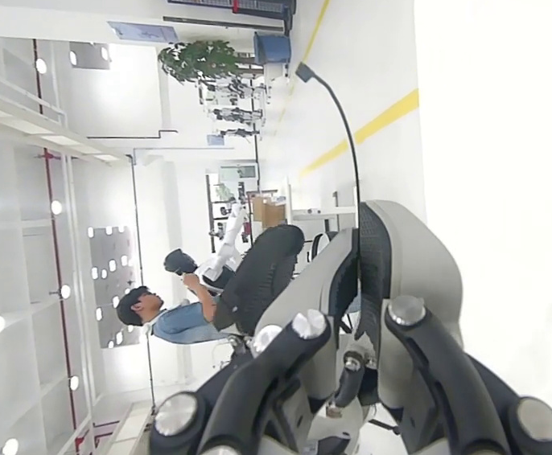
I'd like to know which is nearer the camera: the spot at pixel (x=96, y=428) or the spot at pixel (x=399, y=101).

The spot at pixel (x=399, y=101) is in front.

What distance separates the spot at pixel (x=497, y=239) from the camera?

That's 35 cm.

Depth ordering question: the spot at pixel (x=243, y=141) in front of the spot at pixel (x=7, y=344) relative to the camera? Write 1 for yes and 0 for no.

0

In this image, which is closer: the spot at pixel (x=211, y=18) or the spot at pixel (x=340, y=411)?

The spot at pixel (x=340, y=411) is nearer.

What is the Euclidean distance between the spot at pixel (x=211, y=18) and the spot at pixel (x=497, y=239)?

They're about 518 cm apart.

